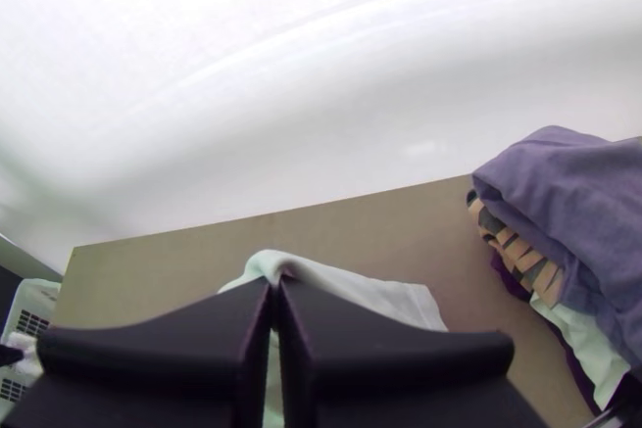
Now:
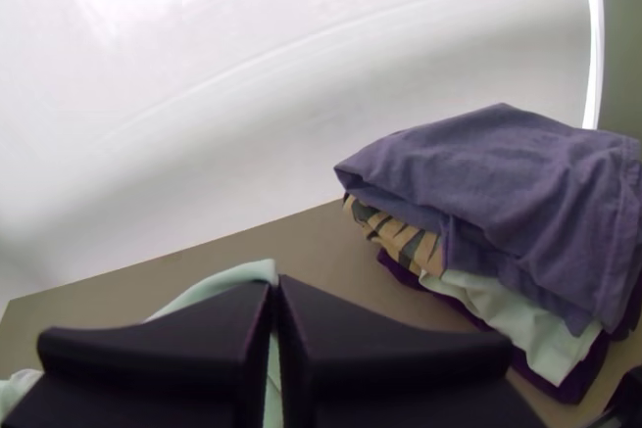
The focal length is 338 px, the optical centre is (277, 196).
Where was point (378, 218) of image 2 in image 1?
[506, 235]
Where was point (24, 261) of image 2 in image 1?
[88, 213]
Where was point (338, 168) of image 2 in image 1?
[476, 176]
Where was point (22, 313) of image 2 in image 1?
[89, 267]
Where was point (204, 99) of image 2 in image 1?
[309, 57]
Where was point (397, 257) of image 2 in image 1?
[511, 269]
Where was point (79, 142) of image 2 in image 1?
[152, 101]
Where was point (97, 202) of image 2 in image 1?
[174, 159]
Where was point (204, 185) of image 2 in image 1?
[300, 145]
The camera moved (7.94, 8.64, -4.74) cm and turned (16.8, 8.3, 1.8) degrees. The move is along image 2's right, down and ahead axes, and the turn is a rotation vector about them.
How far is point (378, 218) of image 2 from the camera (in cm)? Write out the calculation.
Match in image 1: (506, 235)
Lens distortion: too large to triangulate
Depth ≈ 31.3 cm
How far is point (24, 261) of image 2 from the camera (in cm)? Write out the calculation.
Match in image 1: (88, 213)
Lens distortion: too large to triangulate
Depth ≈ 61.8 cm
